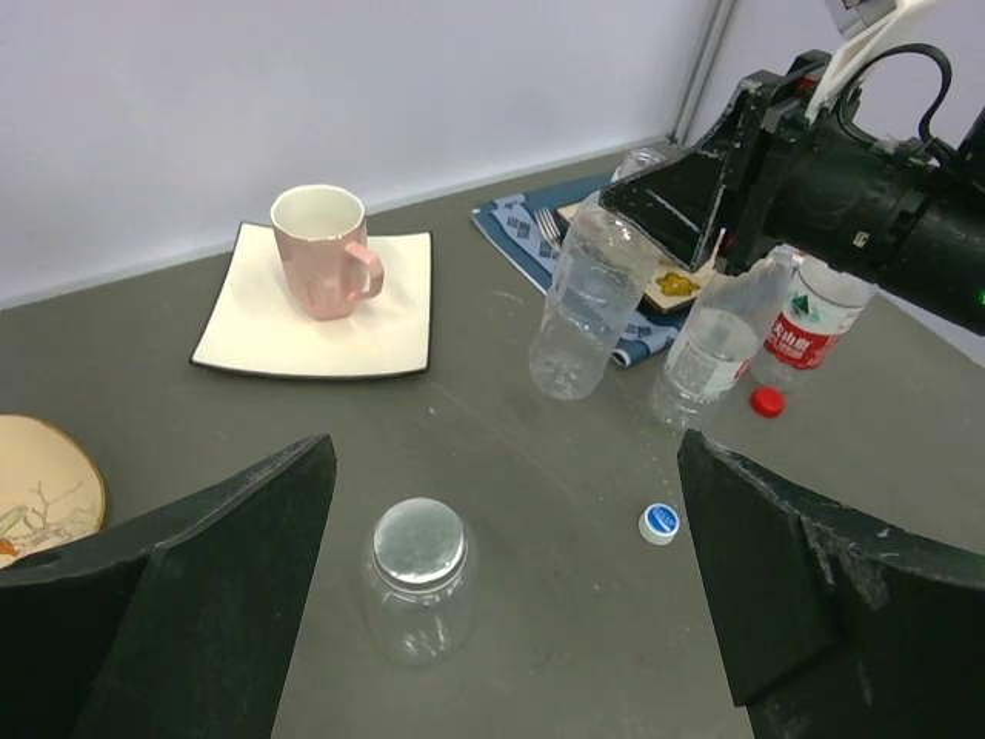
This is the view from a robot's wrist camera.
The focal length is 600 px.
Looking at a transparency of this image from its reverse side, is the bottle at (733, 314) to the left or right?
=> Left.
Is the statement 'the bottle at (733, 314) is to the left of the gripper, as the camera sees it' false or true?
=> False.
